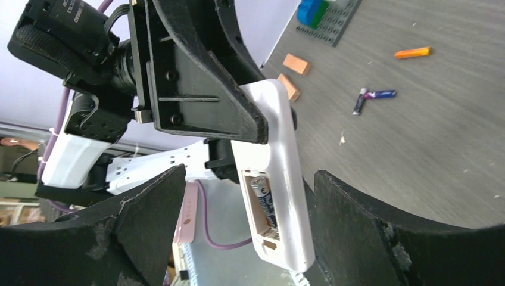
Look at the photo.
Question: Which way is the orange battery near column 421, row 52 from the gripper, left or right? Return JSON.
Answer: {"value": "right"}

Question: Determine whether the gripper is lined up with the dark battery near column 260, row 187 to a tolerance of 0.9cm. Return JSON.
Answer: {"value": false}

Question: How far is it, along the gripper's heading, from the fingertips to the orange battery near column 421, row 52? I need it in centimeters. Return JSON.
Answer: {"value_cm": 22.0}

